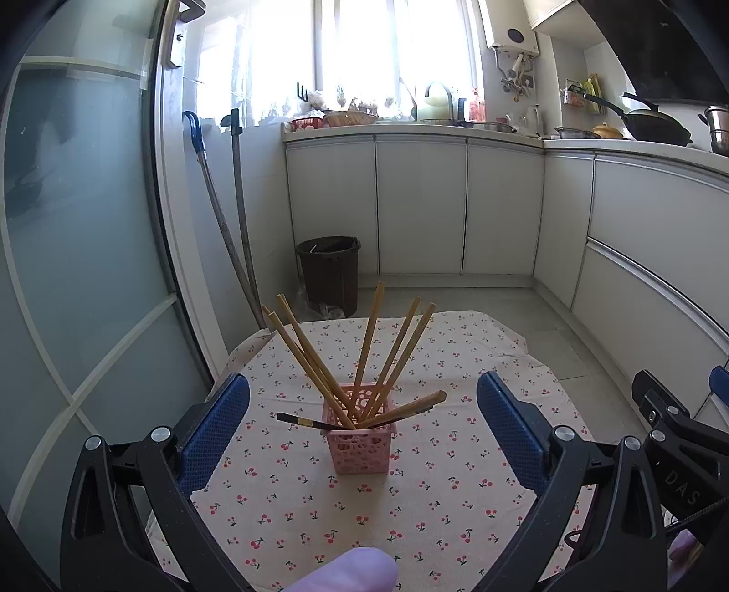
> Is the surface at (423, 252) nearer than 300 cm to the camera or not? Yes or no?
yes
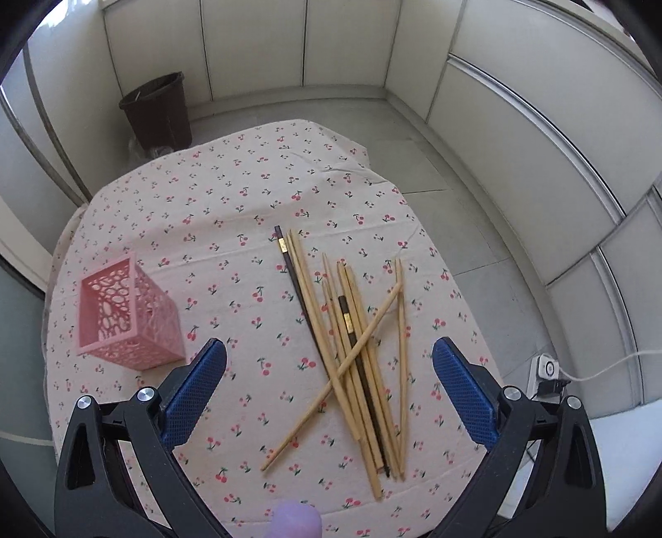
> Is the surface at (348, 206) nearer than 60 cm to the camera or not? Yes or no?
yes
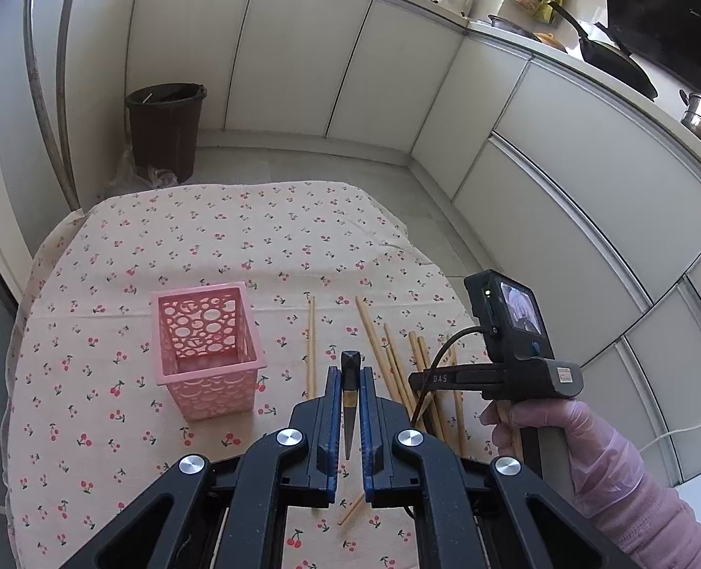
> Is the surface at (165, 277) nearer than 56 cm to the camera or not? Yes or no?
yes
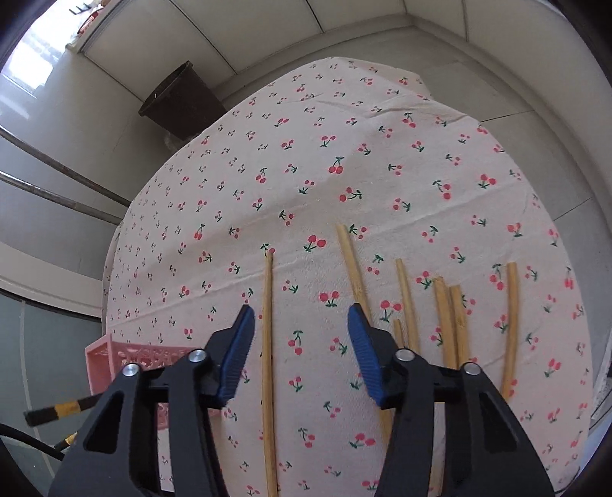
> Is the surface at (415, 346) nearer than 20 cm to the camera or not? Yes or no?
yes
